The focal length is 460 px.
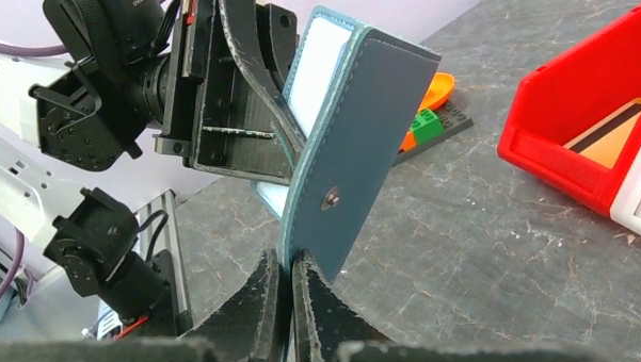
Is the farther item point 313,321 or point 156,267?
point 156,267

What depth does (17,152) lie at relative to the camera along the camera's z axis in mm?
435

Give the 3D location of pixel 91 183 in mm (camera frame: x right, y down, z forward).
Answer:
(-392, 5, 764)

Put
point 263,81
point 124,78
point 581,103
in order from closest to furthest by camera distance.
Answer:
point 263,81 < point 124,78 < point 581,103

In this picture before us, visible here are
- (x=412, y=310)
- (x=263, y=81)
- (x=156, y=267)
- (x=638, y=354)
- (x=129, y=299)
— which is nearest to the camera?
(x=263, y=81)

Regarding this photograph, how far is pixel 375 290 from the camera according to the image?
392 mm

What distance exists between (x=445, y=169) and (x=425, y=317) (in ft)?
0.599

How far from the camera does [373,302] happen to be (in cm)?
38.1

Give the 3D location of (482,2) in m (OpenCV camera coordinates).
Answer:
(0.267, -0.295, 0.795)

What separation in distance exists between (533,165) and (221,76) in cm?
25.5

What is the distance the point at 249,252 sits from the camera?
530 millimetres

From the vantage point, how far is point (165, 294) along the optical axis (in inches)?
20.49

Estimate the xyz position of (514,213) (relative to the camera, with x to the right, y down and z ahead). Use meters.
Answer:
(0.160, 0.027, 0.389)

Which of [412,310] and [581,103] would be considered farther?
[581,103]

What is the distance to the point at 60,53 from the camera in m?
0.358

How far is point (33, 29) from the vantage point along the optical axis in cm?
64.5

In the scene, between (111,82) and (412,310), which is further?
(412,310)

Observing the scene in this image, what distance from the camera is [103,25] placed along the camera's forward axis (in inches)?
11.47

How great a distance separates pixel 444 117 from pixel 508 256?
8.69 inches

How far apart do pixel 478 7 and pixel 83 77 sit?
0.671m

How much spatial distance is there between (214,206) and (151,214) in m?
0.111

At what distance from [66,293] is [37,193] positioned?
0.316m

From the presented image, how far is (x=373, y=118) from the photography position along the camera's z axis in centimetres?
14.0
